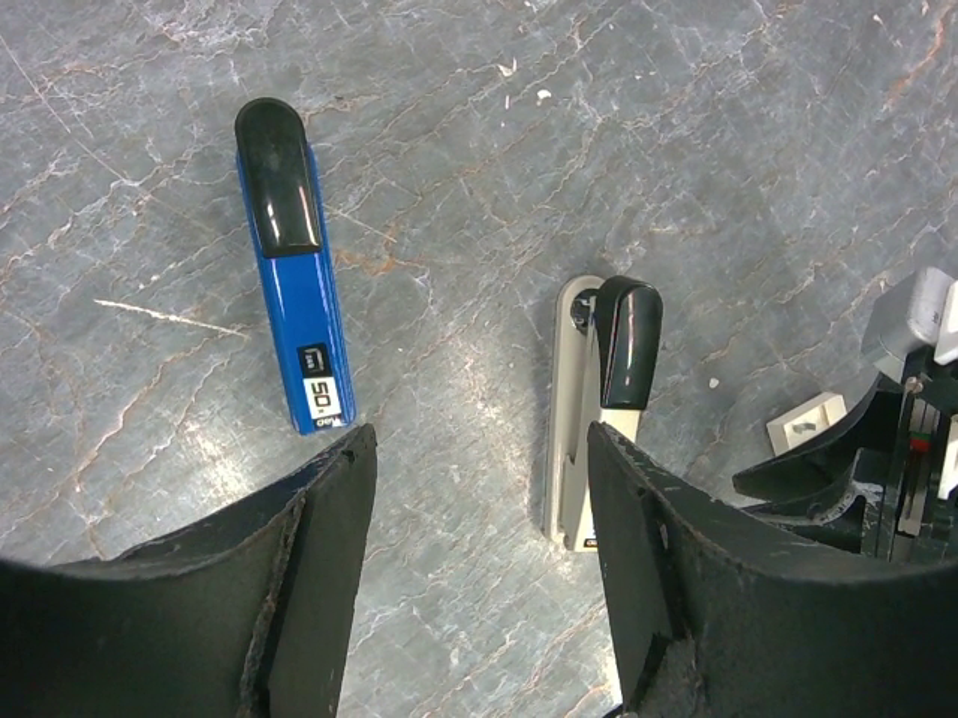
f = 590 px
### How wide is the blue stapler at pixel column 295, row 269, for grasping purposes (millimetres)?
About 31 mm.

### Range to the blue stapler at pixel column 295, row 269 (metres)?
About 0.251 m.

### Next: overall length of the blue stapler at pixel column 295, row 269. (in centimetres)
About 14.3 cm.

